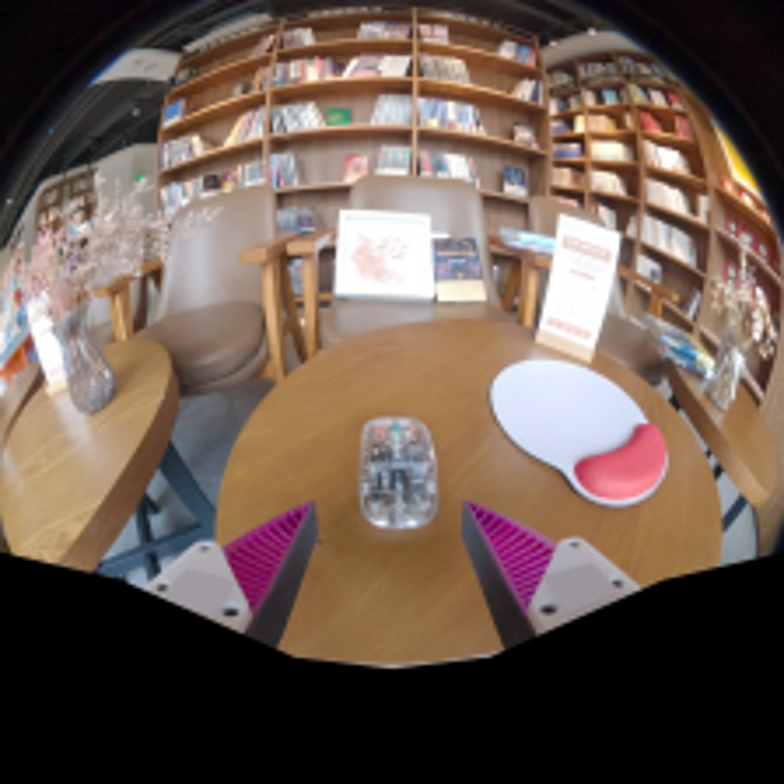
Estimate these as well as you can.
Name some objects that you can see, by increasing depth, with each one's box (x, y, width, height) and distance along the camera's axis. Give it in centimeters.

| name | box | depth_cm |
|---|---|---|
| white mouse pad | [490, 360, 178, 148] | 31.5 |
| white sign stand | [536, 217, 84, 143] | 37.9 |
| brown leather chair | [528, 196, 151, 189] | 79.0 |
| white framed picture | [332, 210, 102, 91] | 87.3 |
| dark book | [434, 238, 52, 63] | 88.5 |
| brown leather chair | [318, 175, 196, 171] | 89.9 |
| brown leather chair | [136, 186, 168, 210] | 90.2 |
| dark book | [504, 164, 24, 32] | 156.3 |

